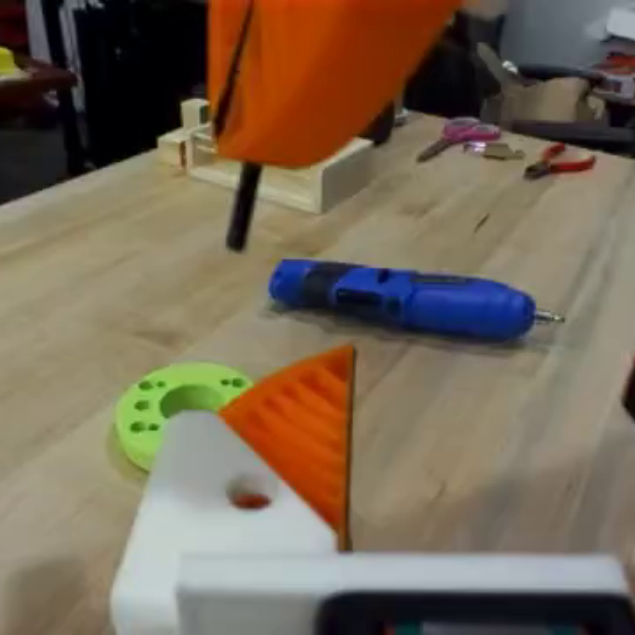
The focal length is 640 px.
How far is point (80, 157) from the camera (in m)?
2.030
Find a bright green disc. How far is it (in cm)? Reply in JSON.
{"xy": [194, 385], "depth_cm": 40.6}
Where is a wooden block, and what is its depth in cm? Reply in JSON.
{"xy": [313, 187], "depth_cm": 66.7}
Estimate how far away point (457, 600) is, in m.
0.097
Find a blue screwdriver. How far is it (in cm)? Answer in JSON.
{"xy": [434, 302], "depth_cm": 48.0}
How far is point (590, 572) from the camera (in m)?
0.100
